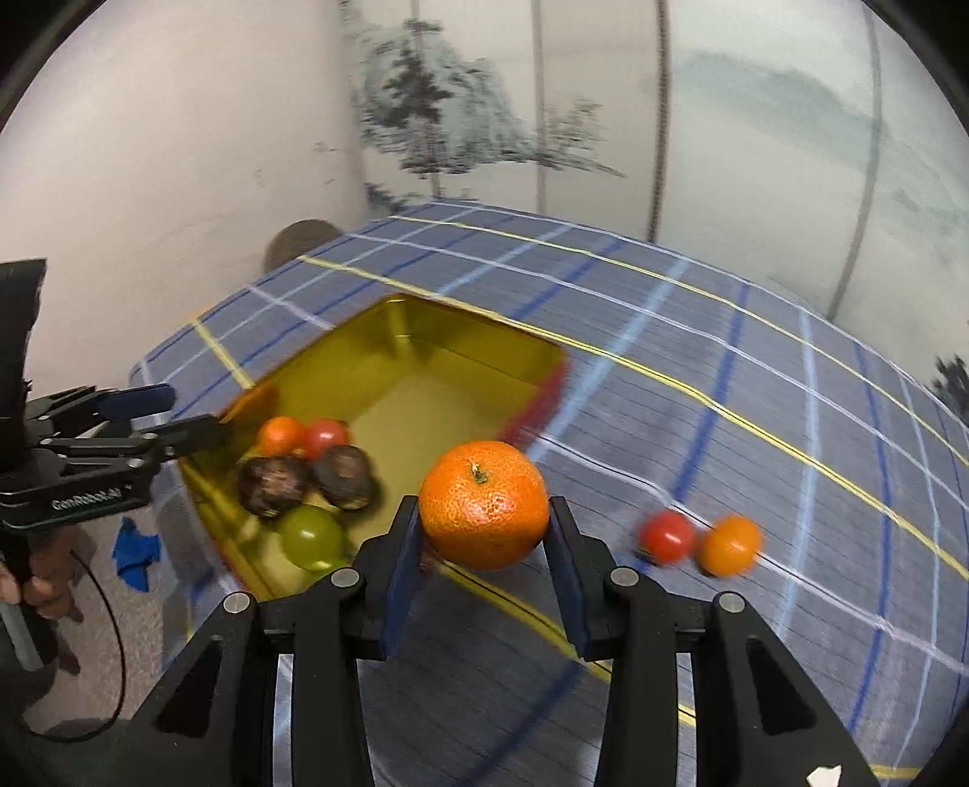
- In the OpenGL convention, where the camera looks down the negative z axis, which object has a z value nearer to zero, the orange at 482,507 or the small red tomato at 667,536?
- The orange
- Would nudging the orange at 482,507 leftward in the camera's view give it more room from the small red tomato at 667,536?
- Yes
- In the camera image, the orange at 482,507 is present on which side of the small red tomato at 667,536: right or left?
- Left
